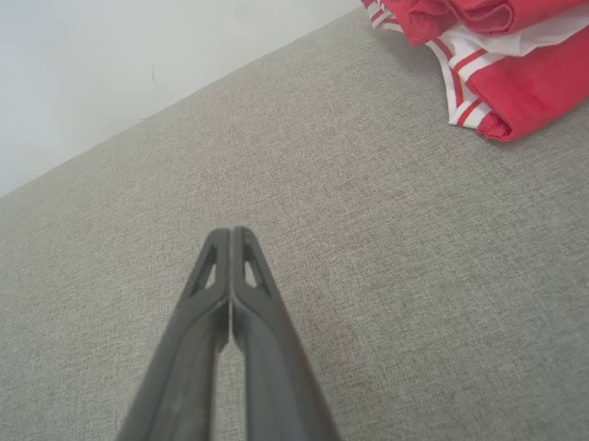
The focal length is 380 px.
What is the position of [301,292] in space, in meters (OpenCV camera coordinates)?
(0.003, 0.033, 0.178)

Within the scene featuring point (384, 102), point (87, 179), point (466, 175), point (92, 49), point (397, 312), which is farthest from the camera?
point (92, 49)

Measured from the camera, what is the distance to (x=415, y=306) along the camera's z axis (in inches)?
6.24

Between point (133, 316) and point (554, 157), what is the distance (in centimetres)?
21.9

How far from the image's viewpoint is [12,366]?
20.6 cm

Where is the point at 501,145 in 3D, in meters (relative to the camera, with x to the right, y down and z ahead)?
(0.098, -0.036, 0.196)

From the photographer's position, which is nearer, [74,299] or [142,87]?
[74,299]

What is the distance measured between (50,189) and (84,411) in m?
0.272

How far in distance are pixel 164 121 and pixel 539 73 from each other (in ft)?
1.014

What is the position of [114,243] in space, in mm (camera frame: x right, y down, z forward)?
(-124, 15, 248)

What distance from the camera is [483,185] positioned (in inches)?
7.25

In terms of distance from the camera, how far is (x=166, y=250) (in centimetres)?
22.4

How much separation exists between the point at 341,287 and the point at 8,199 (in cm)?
42.2

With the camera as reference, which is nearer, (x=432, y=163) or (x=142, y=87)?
(x=432, y=163)

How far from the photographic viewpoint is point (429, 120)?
0.732ft

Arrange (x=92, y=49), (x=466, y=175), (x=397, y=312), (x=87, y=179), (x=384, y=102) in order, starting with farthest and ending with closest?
1. (x=92, y=49)
2. (x=87, y=179)
3. (x=384, y=102)
4. (x=466, y=175)
5. (x=397, y=312)

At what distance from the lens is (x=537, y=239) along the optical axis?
0.528 feet

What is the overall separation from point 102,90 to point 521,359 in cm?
59.1

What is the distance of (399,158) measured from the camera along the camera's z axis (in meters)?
0.212

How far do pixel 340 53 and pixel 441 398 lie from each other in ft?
0.895

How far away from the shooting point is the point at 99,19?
18.95 inches

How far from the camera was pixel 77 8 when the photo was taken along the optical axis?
46.8cm

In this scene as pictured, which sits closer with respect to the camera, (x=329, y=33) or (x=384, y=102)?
(x=384, y=102)
